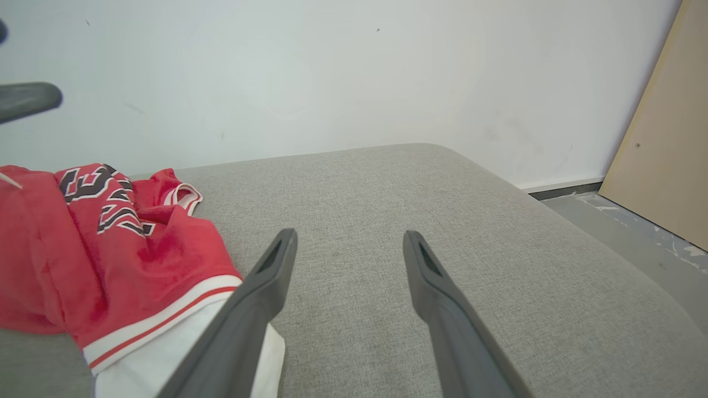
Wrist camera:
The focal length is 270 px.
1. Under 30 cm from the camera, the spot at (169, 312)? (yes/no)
yes
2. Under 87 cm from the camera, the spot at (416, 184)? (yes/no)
yes
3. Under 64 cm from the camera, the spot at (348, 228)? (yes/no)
yes
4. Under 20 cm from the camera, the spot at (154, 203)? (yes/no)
no
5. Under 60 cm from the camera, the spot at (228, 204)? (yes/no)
yes
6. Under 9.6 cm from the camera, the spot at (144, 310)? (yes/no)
no
